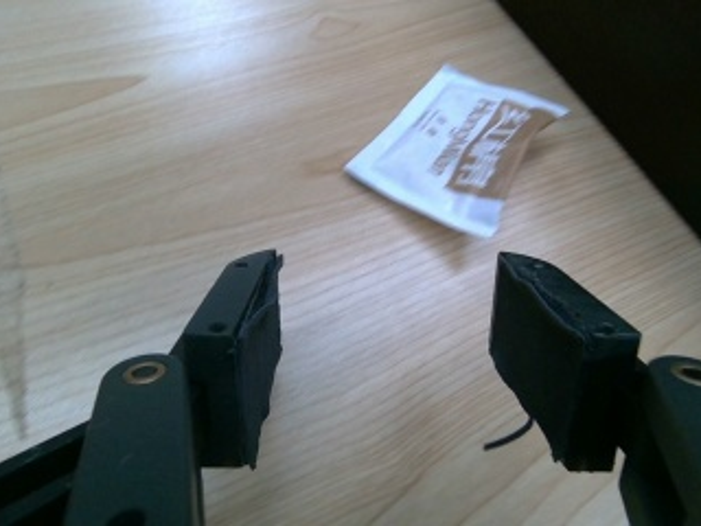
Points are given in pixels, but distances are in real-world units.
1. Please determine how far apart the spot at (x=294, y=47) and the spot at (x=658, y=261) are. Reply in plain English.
I'd say 5.8 inches.
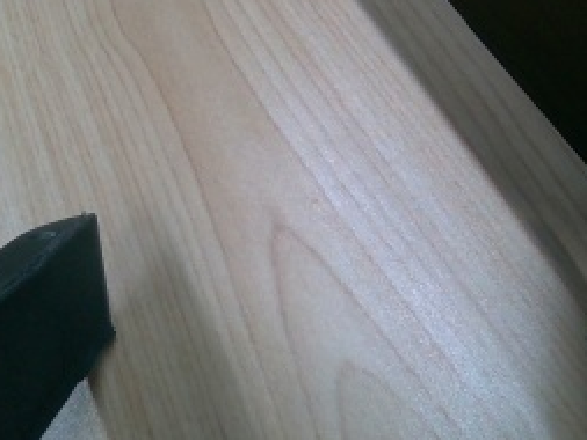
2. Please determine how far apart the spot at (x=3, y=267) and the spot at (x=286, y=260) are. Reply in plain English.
I'd say 2.0 inches.
